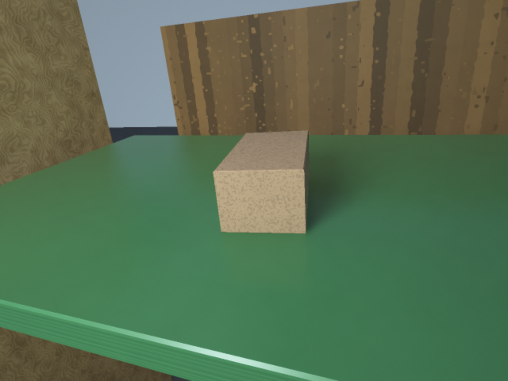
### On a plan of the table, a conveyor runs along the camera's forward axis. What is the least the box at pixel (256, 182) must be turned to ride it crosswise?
about 80°

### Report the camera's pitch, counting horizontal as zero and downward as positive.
about 22°

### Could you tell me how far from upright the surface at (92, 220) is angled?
about 90°

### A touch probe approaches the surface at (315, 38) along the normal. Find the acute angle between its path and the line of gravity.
about 90°

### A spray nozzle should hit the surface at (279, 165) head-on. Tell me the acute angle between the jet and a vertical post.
about 0°

